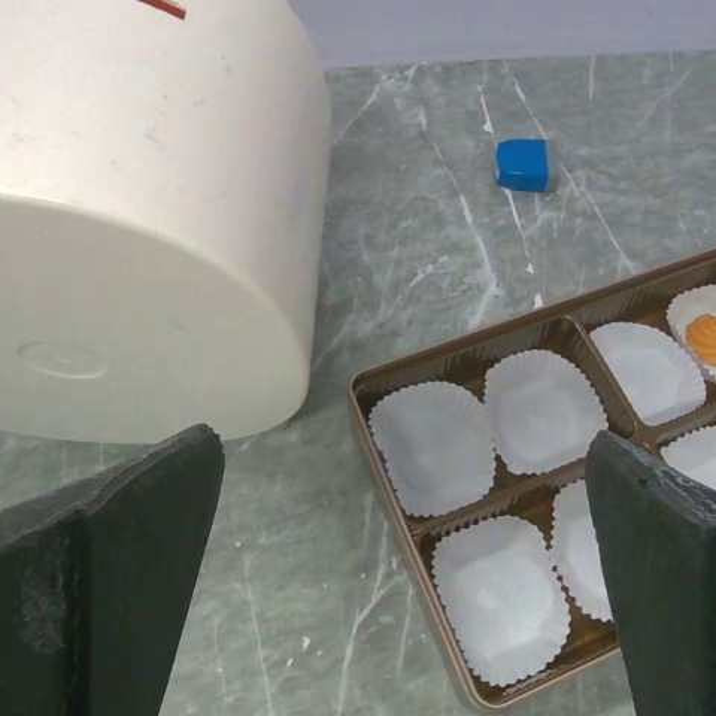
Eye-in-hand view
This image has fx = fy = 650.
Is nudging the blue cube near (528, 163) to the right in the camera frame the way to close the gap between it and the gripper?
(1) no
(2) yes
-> (1)
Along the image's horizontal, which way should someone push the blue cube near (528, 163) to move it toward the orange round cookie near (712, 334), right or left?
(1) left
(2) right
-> (2)
